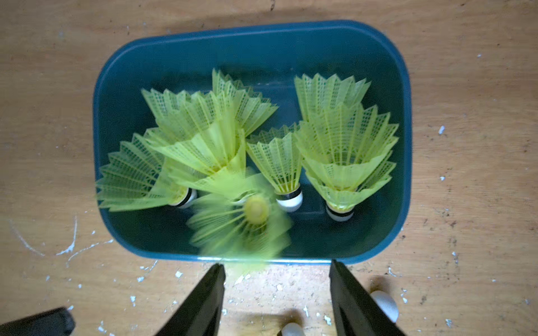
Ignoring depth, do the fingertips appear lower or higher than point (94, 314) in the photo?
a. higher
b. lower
a
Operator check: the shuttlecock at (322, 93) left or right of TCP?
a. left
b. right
b
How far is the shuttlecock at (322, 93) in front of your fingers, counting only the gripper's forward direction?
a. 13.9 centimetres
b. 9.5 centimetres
b
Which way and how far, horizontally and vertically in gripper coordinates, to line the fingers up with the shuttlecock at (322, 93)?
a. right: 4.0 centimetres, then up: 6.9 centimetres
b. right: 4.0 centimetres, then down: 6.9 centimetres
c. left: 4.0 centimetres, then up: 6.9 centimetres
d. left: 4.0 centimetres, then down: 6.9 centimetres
a
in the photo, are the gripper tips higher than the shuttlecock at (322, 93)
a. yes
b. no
b
